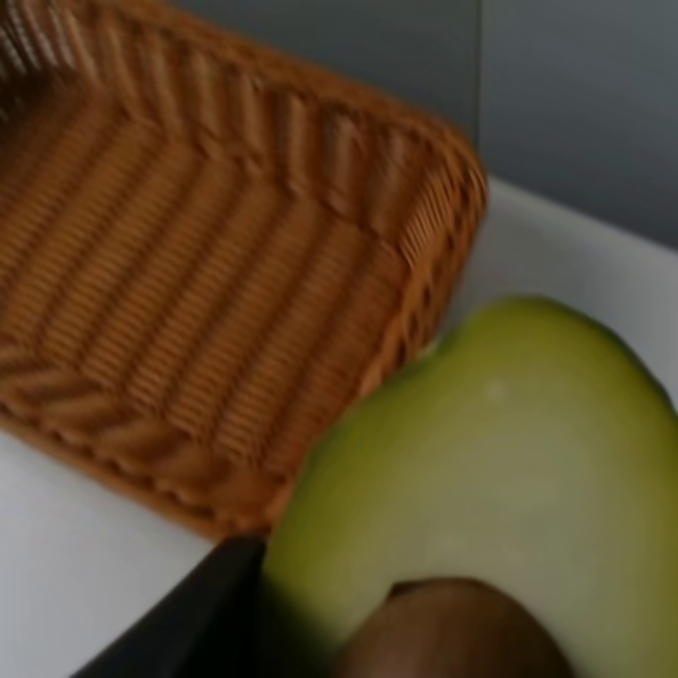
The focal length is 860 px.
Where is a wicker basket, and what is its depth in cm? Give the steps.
Pixel: (182, 312)
Edges: (88, 472), (267, 49)
Size in pixels = sqrt((267 - 88)^2 + (472 - 49)^2) = 459 px
Real size: about 20.1 cm
Depth = focal length * real size / size in pixels = 860 * 20.1 / 459 = 37.7 cm
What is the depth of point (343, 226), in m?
0.428
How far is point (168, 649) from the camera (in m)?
0.088
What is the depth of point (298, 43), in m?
0.580
